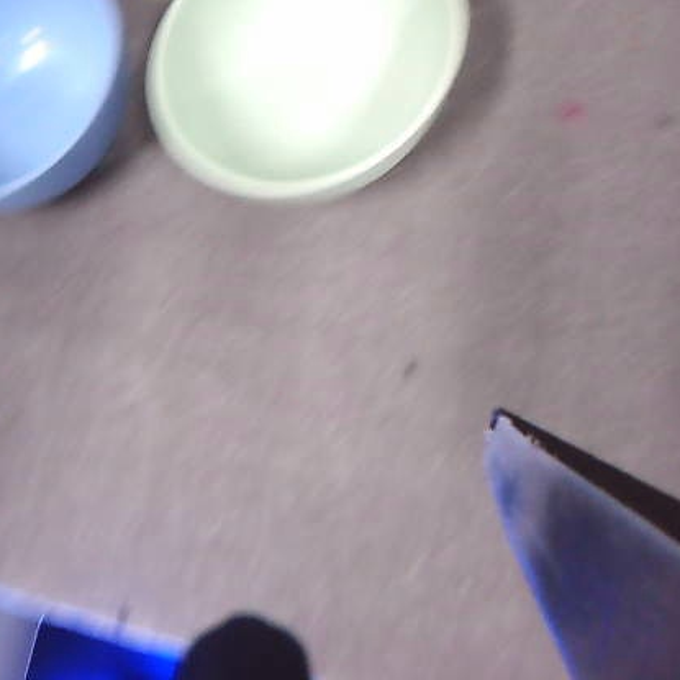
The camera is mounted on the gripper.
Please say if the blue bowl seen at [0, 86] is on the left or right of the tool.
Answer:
Should be left.
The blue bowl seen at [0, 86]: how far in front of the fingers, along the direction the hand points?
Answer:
I'd say 32.5 cm.
